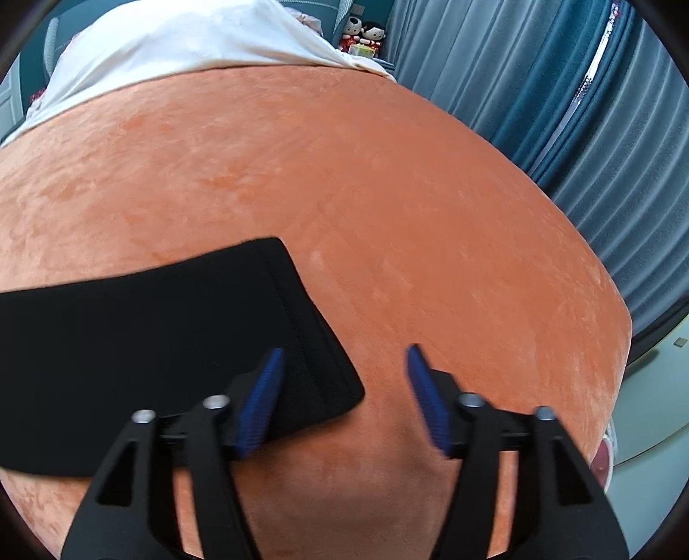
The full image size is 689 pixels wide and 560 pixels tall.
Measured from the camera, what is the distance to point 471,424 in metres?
0.064

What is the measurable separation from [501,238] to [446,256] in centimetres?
11.8

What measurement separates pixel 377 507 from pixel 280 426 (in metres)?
0.076

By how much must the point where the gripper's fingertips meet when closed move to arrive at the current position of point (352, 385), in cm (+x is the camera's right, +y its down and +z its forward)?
(0.3, 2.2, 1.3)

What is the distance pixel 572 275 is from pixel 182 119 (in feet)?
2.213

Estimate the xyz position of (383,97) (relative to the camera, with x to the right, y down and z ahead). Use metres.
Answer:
(0.104, -0.490, 0.583)

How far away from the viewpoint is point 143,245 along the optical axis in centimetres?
17.0

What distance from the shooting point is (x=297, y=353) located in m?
0.142

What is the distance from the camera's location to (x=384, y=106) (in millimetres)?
521

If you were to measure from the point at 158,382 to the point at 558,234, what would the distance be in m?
0.587

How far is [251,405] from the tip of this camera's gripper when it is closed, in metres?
0.064

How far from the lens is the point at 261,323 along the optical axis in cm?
14.7

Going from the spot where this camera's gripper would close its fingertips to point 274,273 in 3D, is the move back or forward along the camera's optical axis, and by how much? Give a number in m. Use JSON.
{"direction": "forward", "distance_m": 0.038}

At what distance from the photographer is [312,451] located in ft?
0.408

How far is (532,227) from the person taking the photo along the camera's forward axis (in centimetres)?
34.9

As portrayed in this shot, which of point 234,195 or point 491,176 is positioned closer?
point 234,195

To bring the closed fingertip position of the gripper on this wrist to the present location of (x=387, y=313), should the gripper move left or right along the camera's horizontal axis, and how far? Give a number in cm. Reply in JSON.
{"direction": "right", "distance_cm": 3.0}

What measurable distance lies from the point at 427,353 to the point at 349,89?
684 mm

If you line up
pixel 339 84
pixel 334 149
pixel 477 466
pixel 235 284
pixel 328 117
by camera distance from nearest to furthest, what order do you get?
pixel 477 466
pixel 235 284
pixel 334 149
pixel 328 117
pixel 339 84

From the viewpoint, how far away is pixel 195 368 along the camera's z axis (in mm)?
122

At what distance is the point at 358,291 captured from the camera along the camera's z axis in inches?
7.70

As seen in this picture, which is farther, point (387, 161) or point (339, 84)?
point (339, 84)

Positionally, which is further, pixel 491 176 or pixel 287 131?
pixel 491 176

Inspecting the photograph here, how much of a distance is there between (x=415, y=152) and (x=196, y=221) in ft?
1.124

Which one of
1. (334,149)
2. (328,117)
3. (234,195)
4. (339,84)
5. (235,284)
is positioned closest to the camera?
(235,284)

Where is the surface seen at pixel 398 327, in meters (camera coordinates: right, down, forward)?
(0.039, 0.033, 0.186)

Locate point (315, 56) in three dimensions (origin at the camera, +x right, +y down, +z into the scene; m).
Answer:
(-0.103, -0.823, 0.713)
